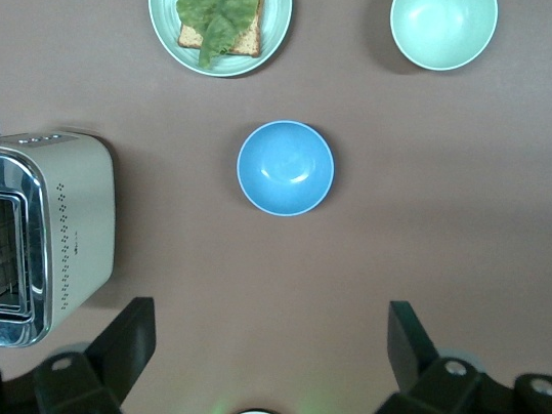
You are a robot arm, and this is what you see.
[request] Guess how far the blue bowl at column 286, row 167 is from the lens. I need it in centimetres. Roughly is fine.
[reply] It's roughly 60 cm from the lens.
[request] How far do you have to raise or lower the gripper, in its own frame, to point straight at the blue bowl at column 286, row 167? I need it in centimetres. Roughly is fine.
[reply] 3 cm up relative to the gripper axis.
